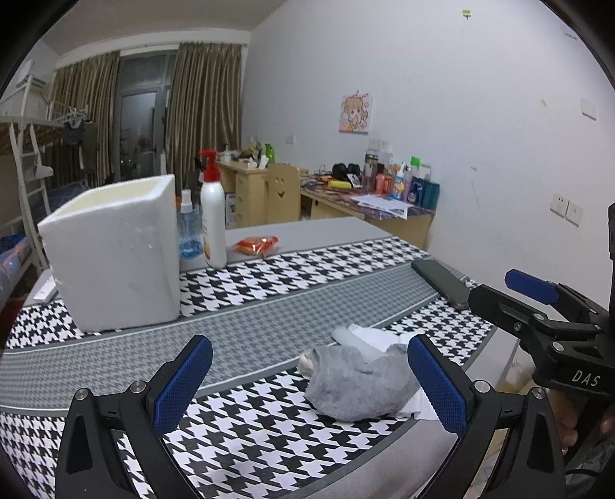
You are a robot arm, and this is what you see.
Camera-to-houndstooth cloth at pixel x=238, y=422 range? Answer in metres. Leave out the unit. 0.169
The surface at x=386, y=417 — depth? Answer in metres. Leave out the unit. 0.184
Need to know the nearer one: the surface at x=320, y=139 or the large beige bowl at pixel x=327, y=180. not in frame
Judging by depth only, is the surface at x=489, y=189 nearer to the viewer than the surface at x=387, y=119? True or false? true
